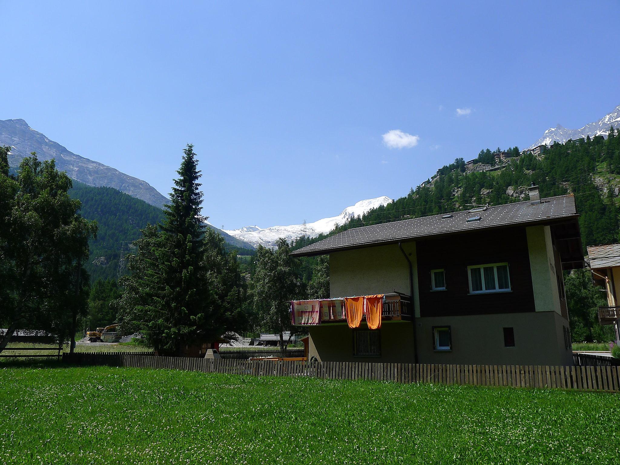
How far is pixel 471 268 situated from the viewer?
22516 millimetres

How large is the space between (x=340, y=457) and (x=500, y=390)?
9629 millimetres

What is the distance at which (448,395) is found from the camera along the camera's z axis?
46.0 ft

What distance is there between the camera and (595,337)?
7438 cm

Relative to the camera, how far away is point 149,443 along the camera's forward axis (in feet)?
28.8

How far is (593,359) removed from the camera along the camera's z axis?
25.2 meters

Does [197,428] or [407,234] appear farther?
[407,234]

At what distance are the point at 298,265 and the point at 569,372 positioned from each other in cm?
4157

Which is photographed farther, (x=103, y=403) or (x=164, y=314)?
(x=164, y=314)

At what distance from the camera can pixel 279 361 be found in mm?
20469

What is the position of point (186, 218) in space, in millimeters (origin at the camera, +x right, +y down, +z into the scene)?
(-10223, -1136, 35156)

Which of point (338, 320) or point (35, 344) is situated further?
point (35, 344)

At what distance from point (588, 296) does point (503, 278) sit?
69619 mm

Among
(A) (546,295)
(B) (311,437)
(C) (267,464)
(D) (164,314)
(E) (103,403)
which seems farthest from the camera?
(D) (164,314)

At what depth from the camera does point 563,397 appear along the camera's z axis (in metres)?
13.4

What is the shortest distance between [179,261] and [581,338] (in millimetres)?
73039

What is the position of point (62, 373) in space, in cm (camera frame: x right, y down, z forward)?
(-1306, 744, 2250)

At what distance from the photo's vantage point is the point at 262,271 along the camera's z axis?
53.3 m

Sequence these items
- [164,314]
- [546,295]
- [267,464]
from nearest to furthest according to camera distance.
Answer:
[267,464] → [546,295] → [164,314]

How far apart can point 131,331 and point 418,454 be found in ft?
138

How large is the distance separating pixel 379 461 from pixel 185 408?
669cm

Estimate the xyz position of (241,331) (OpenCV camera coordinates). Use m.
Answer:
(-6.58, 9.59, 41.09)

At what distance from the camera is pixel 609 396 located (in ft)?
44.0
